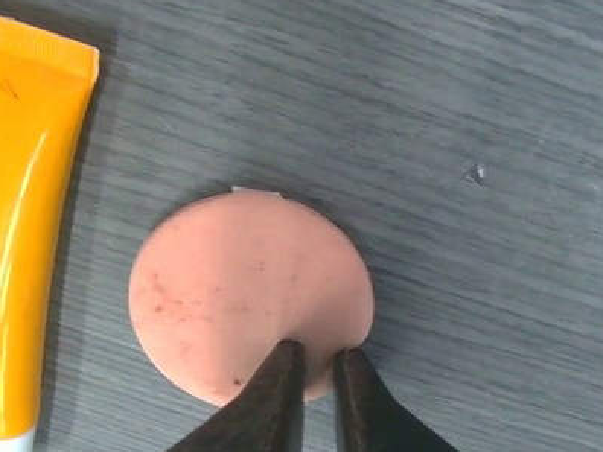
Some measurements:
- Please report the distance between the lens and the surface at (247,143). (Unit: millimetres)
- 132 mm
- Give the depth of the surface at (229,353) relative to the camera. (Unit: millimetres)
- 143 mm
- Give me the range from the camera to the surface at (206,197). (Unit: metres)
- 0.137 m
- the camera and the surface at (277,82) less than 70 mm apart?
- No
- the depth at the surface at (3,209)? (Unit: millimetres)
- 131 mm
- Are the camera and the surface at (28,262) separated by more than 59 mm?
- Yes
